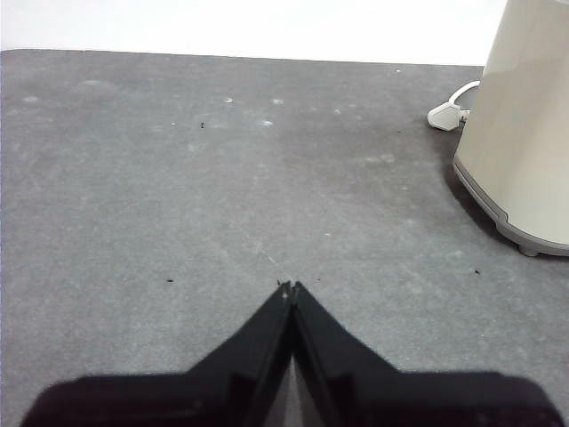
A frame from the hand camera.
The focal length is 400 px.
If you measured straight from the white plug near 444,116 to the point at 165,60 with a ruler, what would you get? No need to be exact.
Approximately 0.43 m.
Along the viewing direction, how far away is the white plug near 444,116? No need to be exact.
Approximately 0.49 m.
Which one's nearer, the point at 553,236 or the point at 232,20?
The point at 553,236.
